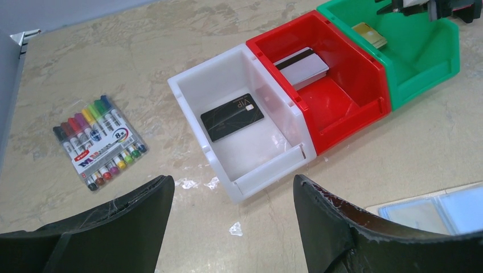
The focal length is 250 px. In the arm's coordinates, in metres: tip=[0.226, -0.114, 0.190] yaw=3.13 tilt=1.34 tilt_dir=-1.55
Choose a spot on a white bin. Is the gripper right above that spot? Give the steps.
White bin: pixel (256, 156)
Where the gripper would land: (256, 228)
Error right in the image ~ 0.001 m
Error up in the image ~ 0.097 m
Image right, in the arm's axes = (cos(yaw), sin(yaw)) = (cos(3.13), sin(3.13)) = (-1.000, 0.012)
Image up, in the arm's axes = (-sin(yaw), cos(yaw)) = (-0.012, -1.000)
Move = error right * image right + error up * image up = 0.001 * (-1.000, 0.012) + 0.097 * (-0.012, -1.000) = (-0.002, -0.097) m
New position = tip + move = (0.226, -0.114) + (-0.002, -0.097) = (0.224, -0.211) m
Distance to move = sqrt((-0.002)**2 + (-0.097)**2) = 0.097 m
Lined up (within 0.02 m)? 0.097 >= 0.02, so no
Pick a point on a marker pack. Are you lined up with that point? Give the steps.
Marker pack: pixel (101, 142)
Where the gripper would land: (256, 228)
Error right in the image ~ -0.233 m
Error up in the image ~ 0.124 m
Image right, in the arm's axes = (cos(yaw), sin(yaw)) = (cos(3.13), sin(3.13)) = (-1.000, 0.012)
Image up, in the arm's axes = (-sin(yaw), cos(yaw)) = (-0.012, -1.000)
Move = error right * image right + error up * image up = -0.233 * (-1.000, 0.012) + 0.124 * (-0.012, -1.000) = (0.232, -0.127) m
New position = tip + move = (0.226, -0.114) + (0.232, -0.127) = (0.458, -0.241) m
Distance to move = sqrt(0.232**2 + (-0.127)**2) = 0.264 m
Lined up (within 0.02 m)? 0.264 >= 0.02, so no
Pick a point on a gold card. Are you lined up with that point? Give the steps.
Gold card: pixel (368, 29)
Where the gripper would land: (256, 228)
Error right in the image ~ 0.198 m
Error up in the image ~ 0.313 m
Image right, in the arm's axes = (cos(yaw), sin(yaw)) = (cos(3.13), sin(3.13)) = (-1.000, 0.012)
Image up, in the arm's axes = (-sin(yaw), cos(yaw)) = (-0.012, -1.000)
Move = error right * image right + error up * image up = 0.198 * (-1.000, 0.012) + 0.313 * (-0.012, -1.000) = (-0.202, -0.311) m
New position = tip + move = (0.226, -0.114) + (-0.202, -0.311) = (0.024, -0.425) m
Distance to move = sqrt((-0.202)**2 + (-0.311)**2) = 0.371 m
Lined up (within 0.02 m)? 0.371 >= 0.02, so no
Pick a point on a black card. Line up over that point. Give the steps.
Black card: pixel (238, 113)
Where the gripper would land: (256, 228)
Error right in the image ~ -0.024 m
Error up in the image ~ 0.168 m
Image right, in the arm's axes = (cos(yaw), sin(yaw)) = (cos(3.13), sin(3.13)) = (-1.000, 0.012)
Image up, in the arm's axes = (-sin(yaw), cos(yaw)) = (-0.012, -1.000)
Move = error right * image right + error up * image up = -0.024 * (-1.000, 0.012) + 0.168 * (-0.012, -1.000) = (0.022, -0.168) m
New position = tip + move = (0.226, -0.114) + (0.022, -0.168) = (0.248, -0.282) m
Distance to move = sqrt(0.022**2 + (-0.168)**2) = 0.169 m
Already lined up (within 0.02 m)? 0.169 >= 0.02, so no
